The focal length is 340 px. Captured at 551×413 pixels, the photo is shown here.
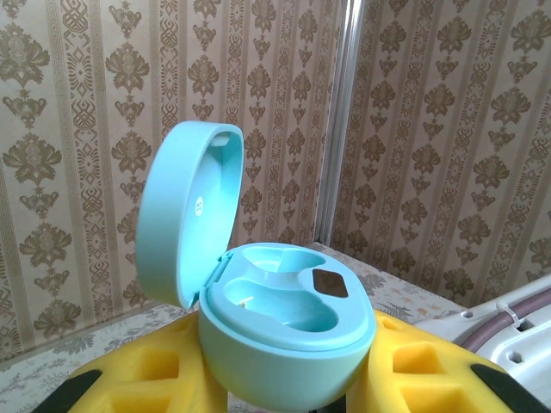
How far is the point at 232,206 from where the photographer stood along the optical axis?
0.356ft

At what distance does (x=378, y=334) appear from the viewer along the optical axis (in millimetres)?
72

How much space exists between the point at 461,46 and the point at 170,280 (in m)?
0.85

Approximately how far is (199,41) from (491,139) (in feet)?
2.04

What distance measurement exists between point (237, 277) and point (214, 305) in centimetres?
1.3

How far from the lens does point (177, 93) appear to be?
603mm

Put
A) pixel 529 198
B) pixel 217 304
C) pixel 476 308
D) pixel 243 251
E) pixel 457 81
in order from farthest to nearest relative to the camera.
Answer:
pixel 457 81, pixel 529 198, pixel 476 308, pixel 243 251, pixel 217 304

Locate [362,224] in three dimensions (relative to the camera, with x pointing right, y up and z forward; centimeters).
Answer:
(24.0, -4.9, 95.6)

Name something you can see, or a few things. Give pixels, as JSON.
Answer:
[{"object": "charging case", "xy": [285, 317]}]

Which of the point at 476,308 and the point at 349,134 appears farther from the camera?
the point at 349,134

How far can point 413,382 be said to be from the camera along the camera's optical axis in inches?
2.26

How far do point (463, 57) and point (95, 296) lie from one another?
0.88m

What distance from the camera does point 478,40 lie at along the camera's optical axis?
27.03 inches

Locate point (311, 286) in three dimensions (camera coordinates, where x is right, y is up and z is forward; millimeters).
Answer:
(8, -19, 80)

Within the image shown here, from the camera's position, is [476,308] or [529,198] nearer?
[476,308]

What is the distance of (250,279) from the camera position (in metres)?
0.08

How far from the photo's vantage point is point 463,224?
76.7 centimetres

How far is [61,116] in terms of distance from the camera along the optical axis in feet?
1.59
